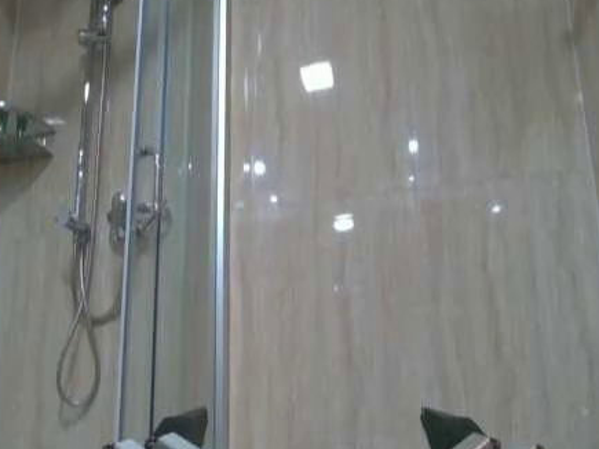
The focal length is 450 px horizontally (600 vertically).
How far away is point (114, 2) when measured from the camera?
1727mm

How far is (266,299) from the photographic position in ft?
4.545

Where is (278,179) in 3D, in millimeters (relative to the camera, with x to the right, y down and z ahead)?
(-69, -109, 1478)

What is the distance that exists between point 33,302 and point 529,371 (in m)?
1.576

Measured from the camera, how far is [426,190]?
4.560ft

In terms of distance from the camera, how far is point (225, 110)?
1.531 metres

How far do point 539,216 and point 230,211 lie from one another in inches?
36.88

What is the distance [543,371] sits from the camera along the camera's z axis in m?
1.209

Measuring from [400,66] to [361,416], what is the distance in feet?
2.776

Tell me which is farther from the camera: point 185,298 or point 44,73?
point 44,73

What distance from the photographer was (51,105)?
66.58 inches

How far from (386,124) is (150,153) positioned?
2.462ft

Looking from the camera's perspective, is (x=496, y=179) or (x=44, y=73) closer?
(x=496, y=179)

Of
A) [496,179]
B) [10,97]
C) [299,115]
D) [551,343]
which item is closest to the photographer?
[551,343]

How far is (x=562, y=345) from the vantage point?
1217 millimetres

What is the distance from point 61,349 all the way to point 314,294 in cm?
85.4

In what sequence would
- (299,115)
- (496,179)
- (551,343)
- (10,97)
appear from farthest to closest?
(10,97) → (299,115) → (496,179) → (551,343)

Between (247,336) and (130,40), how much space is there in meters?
0.931

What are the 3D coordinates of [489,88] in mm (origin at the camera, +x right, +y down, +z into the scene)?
(592, -316, 1434)

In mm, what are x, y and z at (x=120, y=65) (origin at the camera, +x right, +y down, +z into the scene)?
(-664, -440, 1683)

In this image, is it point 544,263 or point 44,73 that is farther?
point 44,73

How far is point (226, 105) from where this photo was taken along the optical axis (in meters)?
1.541

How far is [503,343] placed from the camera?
1.244m
